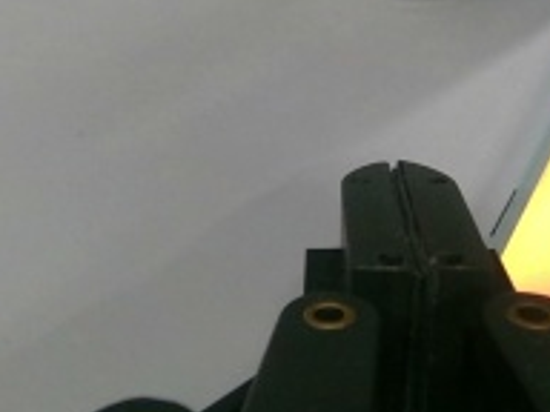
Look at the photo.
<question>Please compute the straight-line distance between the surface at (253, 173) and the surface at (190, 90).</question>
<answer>0.024 metres</answer>
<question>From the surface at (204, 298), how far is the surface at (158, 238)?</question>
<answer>0.015 metres</answer>
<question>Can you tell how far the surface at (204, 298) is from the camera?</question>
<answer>0.111 metres</answer>
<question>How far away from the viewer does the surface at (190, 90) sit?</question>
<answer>0.130 metres</answer>
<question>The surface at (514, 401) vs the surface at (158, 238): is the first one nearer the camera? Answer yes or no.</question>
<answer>yes</answer>
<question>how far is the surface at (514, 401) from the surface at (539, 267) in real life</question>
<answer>0.054 metres</answer>
